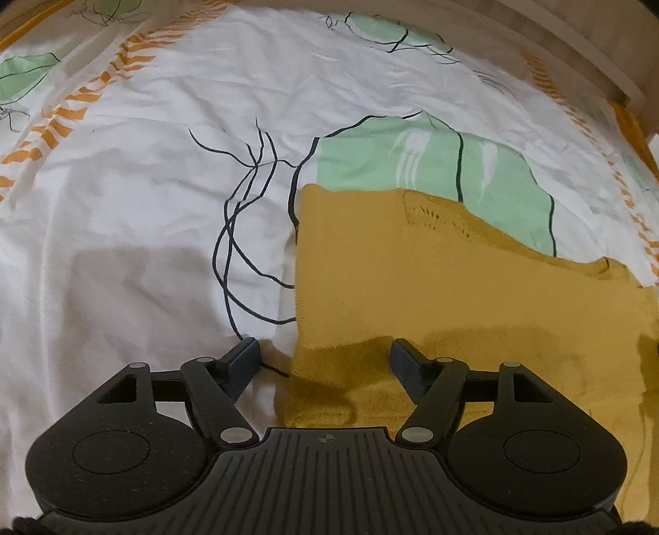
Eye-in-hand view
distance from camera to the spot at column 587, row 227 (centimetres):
22.5
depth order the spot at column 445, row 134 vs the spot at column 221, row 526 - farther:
spot at column 445, row 134
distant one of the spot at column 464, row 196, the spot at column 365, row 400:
spot at column 464, row 196
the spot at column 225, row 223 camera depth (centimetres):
17.1
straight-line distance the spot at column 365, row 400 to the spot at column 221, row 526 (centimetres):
10.0
